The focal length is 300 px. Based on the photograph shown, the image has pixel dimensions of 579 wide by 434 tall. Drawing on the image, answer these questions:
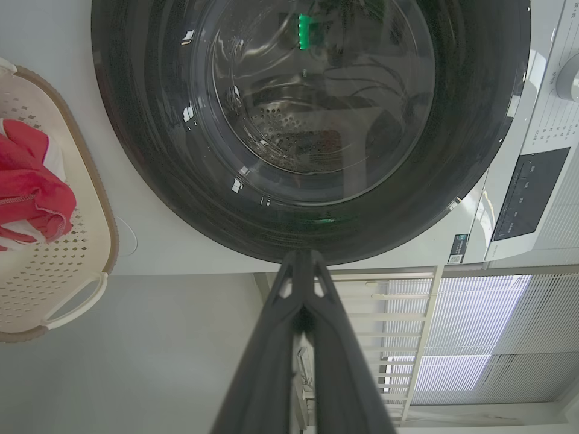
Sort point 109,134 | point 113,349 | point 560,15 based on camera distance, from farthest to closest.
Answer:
point 113,349 → point 109,134 → point 560,15

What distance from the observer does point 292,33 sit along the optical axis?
359 millimetres

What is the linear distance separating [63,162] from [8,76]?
0.122m

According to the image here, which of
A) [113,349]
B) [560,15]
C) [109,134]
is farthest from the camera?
[113,349]

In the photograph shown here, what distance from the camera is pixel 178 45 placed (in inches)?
13.33

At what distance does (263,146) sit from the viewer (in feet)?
1.432

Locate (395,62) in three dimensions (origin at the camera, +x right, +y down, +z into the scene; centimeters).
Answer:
(13.0, -19.0, 34.7)

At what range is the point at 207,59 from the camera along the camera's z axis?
14.74 inches

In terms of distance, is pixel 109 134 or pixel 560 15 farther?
pixel 109 134

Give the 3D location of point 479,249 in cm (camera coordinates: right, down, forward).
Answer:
(31.0, 5.4, 46.5)

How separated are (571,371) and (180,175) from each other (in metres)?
2.873

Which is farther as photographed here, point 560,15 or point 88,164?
point 88,164

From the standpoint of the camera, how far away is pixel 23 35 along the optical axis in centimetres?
34.6

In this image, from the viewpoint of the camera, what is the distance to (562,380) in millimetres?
1984

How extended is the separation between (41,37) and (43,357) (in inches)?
18.59

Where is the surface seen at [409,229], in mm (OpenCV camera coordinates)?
(167, 18, 402)

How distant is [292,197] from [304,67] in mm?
181

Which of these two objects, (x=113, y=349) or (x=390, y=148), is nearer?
(x=390, y=148)

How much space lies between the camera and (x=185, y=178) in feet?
1.326

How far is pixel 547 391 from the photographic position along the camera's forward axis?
2.075 meters

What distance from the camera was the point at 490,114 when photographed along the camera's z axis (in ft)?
1.013

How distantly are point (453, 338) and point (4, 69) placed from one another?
2.238 metres

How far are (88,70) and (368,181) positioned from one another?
1.279 ft
